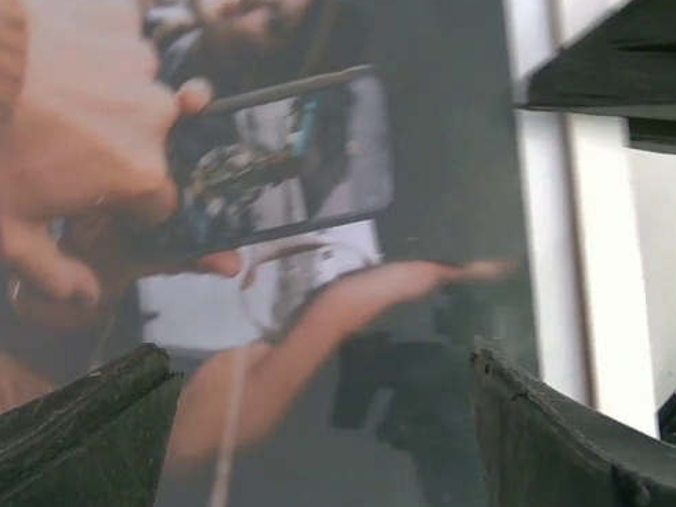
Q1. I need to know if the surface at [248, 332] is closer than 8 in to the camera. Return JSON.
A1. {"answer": false}

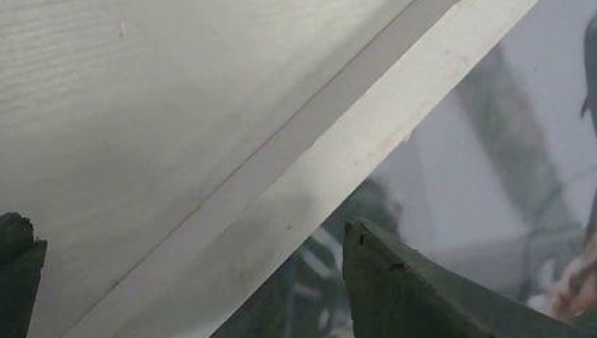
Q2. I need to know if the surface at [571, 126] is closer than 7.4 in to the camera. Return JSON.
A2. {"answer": false}

